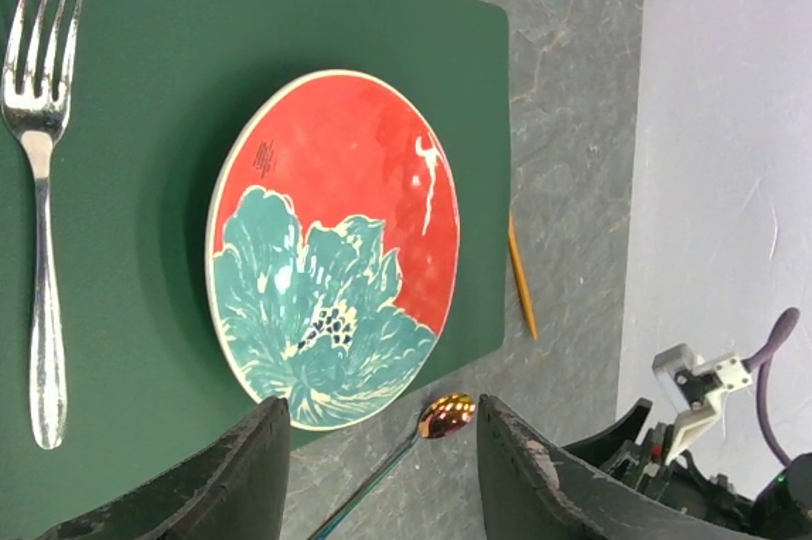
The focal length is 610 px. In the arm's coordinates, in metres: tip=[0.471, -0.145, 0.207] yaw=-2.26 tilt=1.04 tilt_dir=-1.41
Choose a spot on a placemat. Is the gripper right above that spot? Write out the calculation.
Placemat: pixel (190, 51)
Spot straight below the gripper: (65, 322)
Offset right in the picture: about 0.071 m
Offset up in the picture: about 0.128 m
Picture right, in the arm's axes = (cos(yaw), sin(yaw)) = (cos(-2.26), sin(-2.26)) = (-0.636, -0.772)
Picture up, in the arm's axes = (-sin(yaw), cos(yaw)) = (0.772, -0.636)
Move = offset right * picture right + offset up * picture up = 0.071 * (-0.636, -0.772) + 0.128 * (0.772, -0.636) = (0.054, -0.136) m
Target = tip + move = (0.471, -0.145) + (0.054, -0.136) = (0.525, -0.281) m
Distance to move = sqrt(0.054^2 + (-0.136)^2) = 0.146 m
Lined up (within 0.02 m)? 0.146 >= 0.02, so no
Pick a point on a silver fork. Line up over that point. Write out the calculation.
Silver fork: pixel (36, 106)
Spot straight below the gripper: (65, 322)
Offset right in the picture: about -0.005 m
Offset up in the picture: about 0.092 m
Picture right, in the arm's axes = (cos(yaw), sin(yaw)) = (cos(-2.26), sin(-2.26)) = (-0.636, -0.772)
Picture up, in the arm's axes = (-sin(yaw), cos(yaw)) = (0.772, -0.636)
Move = offset right * picture right + offset up * picture up = -0.005 * (-0.636, -0.772) + 0.092 * (0.772, -0.636) = (0.074, -0.055) m
Target = tip + move = (0.471, -0.145) + (0.074, -0.055) = (0.545, -0.200) m
Distance to move = sqrt(0.074^2 + (-0.055)^2) = 0.092 m
Lined up to begin with (within 0.02 m)? 0.092 >= 0.02, so no
